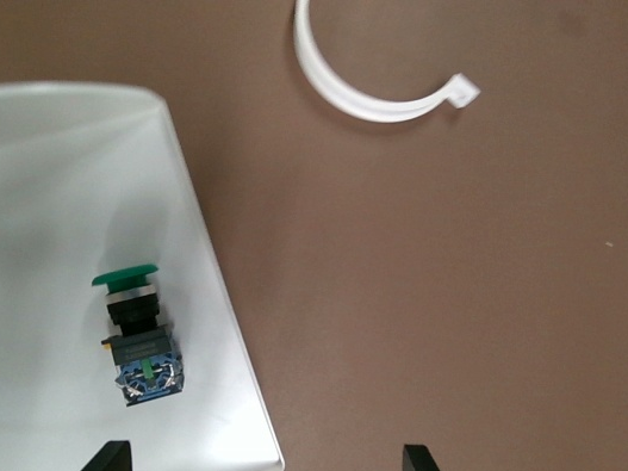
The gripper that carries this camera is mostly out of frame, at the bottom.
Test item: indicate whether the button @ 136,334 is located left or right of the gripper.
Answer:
Hmm, left.
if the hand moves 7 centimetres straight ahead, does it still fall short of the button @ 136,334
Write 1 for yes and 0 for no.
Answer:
1
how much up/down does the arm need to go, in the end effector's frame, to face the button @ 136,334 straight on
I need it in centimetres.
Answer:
Target offset 2 centimetres up.
